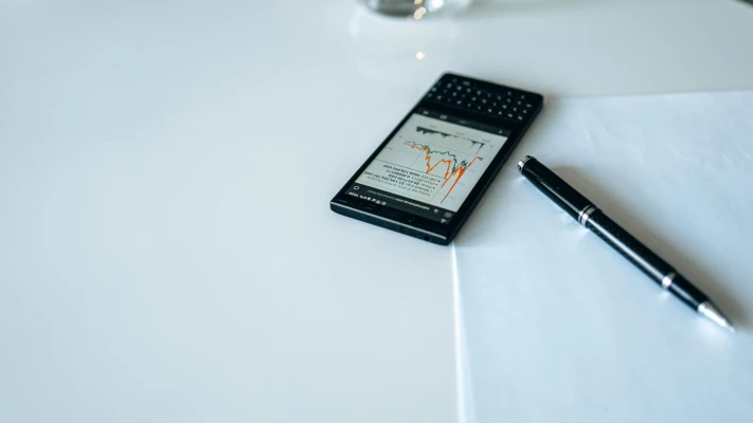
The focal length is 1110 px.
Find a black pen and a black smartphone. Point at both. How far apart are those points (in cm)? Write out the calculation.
Black pen: pixel (620, 238), depth ~ 56.6 cm
Black smartphone: pixel (440, 159), depth ~ 61.9 cm
Offset in the image plane ~ 10.1 cm
Depth offset = 61.9 - 56.6 = 5.3 cm
Straight-line distance = sqrt(offset in the image plane**2 + depth offset**2) = sqrt(10.1**2 + 5.3**2) = 11.4 cm
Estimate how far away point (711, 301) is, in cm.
53.6
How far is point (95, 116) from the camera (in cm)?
66.6
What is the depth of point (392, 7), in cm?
74.9
